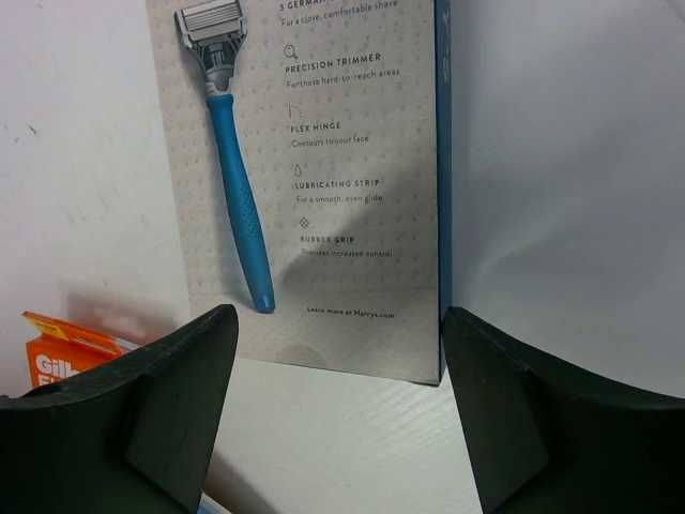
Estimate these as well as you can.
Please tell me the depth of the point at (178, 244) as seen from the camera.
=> 223 mm
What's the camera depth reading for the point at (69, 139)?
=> 235 mm
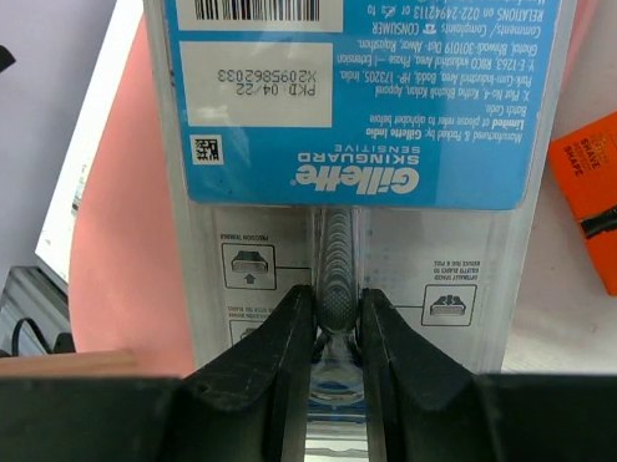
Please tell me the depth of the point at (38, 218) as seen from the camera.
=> 774 mm
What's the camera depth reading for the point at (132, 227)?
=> 246 mm
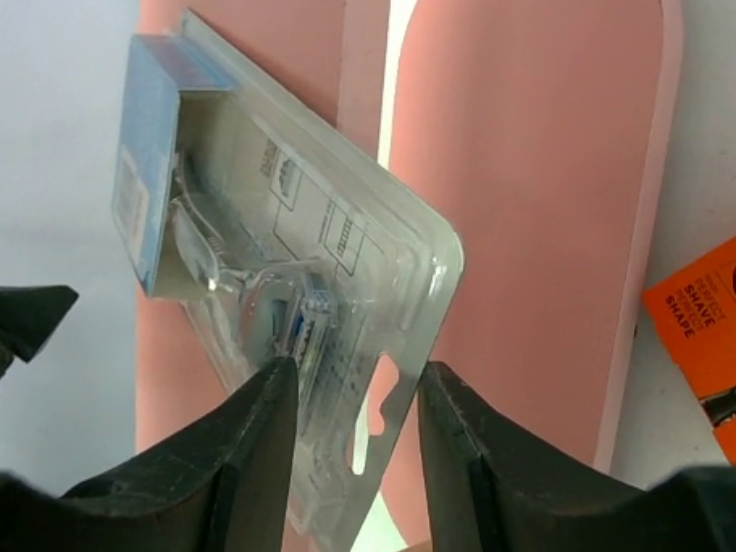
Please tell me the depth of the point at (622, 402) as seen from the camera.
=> 322 mm
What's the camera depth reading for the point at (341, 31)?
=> 171 mm
